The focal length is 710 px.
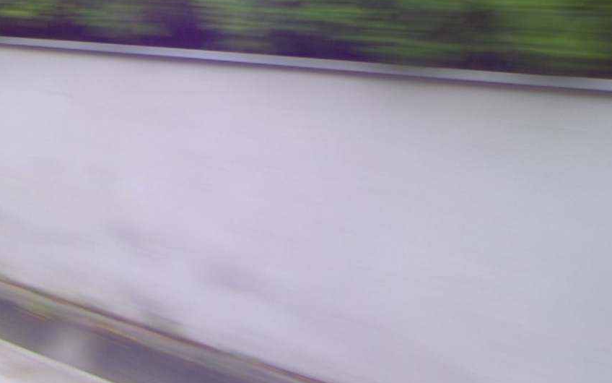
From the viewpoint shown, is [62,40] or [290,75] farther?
[62,40]

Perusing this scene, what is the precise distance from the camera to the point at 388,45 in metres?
3.72

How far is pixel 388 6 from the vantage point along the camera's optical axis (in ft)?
11.9

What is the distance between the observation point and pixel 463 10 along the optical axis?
3503 mm

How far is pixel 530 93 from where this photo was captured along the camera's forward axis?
11.7 feet

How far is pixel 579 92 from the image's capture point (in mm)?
3464

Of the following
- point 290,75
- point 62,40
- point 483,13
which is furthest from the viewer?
point 62,40

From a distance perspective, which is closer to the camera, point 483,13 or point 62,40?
point 483,13

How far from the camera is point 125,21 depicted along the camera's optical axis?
4.40 metres

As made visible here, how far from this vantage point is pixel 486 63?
4196 mm

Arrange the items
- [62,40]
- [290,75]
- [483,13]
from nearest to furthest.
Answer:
[483,13] → [290,75] → [62,40]

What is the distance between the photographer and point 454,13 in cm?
356

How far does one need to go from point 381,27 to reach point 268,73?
72 cm

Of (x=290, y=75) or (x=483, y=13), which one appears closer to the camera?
(x=483, y=13)

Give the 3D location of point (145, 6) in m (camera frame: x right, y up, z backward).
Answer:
(-1.01, 1.12, -4.33)

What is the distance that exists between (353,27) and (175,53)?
1402 mm

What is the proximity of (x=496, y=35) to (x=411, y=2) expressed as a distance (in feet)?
1.44

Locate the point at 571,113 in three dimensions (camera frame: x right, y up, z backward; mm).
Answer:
(1223, 360, -3495)

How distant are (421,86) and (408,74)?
0.09 meters

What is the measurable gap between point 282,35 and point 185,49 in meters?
0.99

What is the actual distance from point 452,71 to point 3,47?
3182 millimetres

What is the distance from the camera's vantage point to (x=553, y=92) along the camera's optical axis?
11.5ft

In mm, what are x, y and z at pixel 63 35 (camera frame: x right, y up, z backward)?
(-1961, 1211, -5489)
